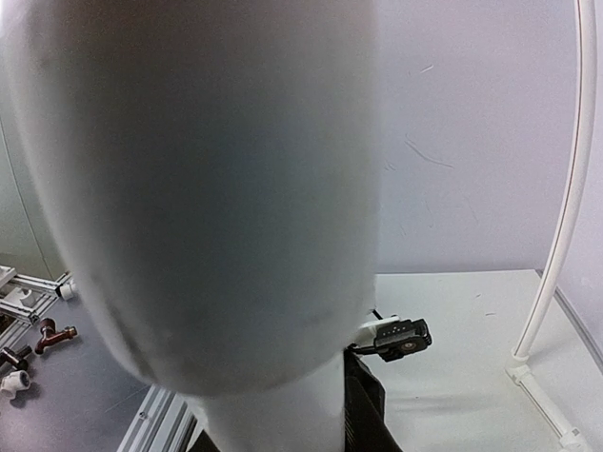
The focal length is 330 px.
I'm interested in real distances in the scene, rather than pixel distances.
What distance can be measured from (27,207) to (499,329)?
80.01 inches

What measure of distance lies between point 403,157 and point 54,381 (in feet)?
2.724

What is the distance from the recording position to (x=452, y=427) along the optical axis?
375 mm

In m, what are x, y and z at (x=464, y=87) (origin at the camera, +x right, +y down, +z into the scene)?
(0.328, -0.279, 0.566)

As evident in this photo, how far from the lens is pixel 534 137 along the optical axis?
582 millimetres

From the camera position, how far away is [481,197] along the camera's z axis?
0.661 m

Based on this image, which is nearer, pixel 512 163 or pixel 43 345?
pixel 43 345

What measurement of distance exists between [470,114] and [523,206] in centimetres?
26.2

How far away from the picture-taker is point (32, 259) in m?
1.429

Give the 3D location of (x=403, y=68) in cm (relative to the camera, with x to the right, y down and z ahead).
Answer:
(20.0, -30.6, 57.1)

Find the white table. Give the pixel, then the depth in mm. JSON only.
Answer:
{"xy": [455, 311], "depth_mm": 601}

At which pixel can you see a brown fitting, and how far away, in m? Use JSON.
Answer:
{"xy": [54, 338], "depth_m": 0.525}

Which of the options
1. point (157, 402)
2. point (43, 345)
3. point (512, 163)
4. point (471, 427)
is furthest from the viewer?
point (512, 163)

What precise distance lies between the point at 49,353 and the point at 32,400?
127 millimetres

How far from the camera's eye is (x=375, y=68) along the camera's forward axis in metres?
0.578

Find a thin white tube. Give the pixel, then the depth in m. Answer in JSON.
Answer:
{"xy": [572, 206], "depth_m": 0.304}

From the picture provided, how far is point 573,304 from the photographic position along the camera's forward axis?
55.8 centimetres

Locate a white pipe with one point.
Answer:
(208, 187)

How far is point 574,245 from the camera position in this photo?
1.895 ft

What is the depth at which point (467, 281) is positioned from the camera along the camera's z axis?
68.9 centimetres

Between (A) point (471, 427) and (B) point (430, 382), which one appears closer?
(A) point (471, 427)
